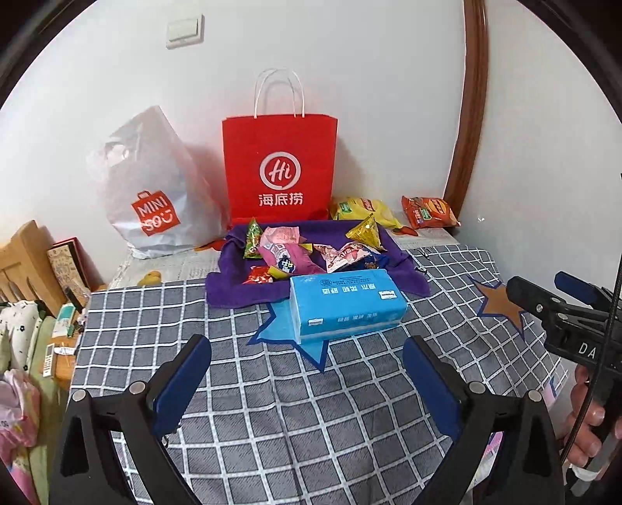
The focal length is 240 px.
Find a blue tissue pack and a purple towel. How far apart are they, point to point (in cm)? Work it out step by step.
Blue tissue pack: pixel (340, 304), depth ≈ 31.0 cm
Purple towel: pixel (225, 291), depth ≈ 35.5 cm
Offset in the image plane ≈ 17.0 cm
Depth offset = 35.5 - 31.0 = 4.5 cm
Distance = sqrt(offset in the image plane^2 + depth offset^2) = sqrt(17.0^2 + 4.5^2) = 17.6 cm
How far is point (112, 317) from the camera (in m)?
0.314
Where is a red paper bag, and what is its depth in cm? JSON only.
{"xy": [279, 160], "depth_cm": 44.8}
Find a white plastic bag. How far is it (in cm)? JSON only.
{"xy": [154, 193], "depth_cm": 37.6}
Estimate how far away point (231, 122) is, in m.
0.376
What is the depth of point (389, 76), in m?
0.438
